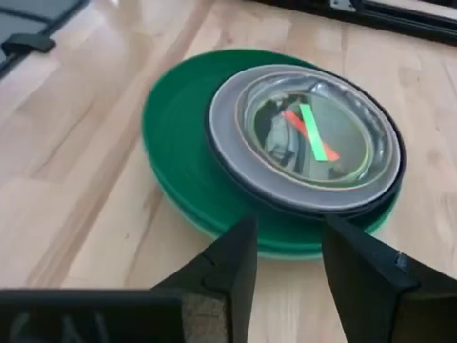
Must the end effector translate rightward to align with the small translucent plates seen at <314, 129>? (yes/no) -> yes
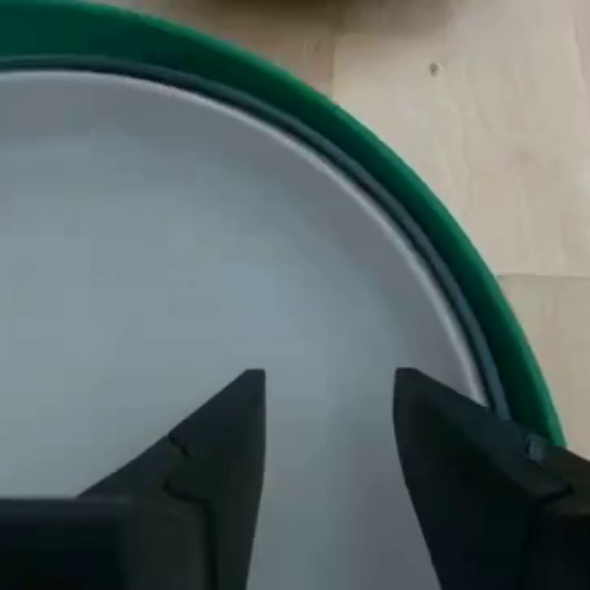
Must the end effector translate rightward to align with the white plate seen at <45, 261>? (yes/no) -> no
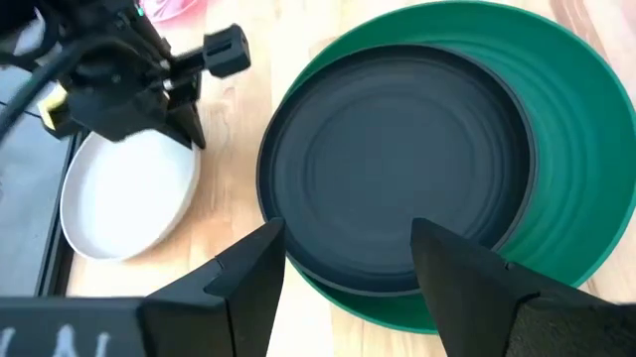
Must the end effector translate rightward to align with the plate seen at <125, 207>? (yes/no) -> no
